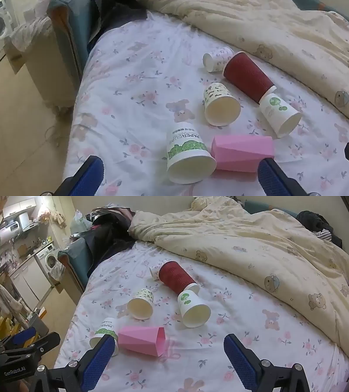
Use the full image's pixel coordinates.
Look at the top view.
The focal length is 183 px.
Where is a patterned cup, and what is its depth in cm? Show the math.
Location: (220, 104)
Endpoints: (203, 104), (240, 104)
Size in the image = 240 - 203 = 37 px
Physical size ≈ 6.8 cm
Distance = focal length * physical size / size in the image = 183 * 6.8 / 37 = 33.6 cm
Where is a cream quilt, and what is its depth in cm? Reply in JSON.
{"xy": [283, 14], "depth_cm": 74.8}
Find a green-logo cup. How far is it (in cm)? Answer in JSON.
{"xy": [280, 113], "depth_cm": 31.9}
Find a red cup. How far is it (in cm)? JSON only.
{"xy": [249, 77], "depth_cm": 40.5}
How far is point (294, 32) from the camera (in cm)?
61.8
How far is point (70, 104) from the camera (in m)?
0.843
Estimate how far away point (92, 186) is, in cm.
9.0
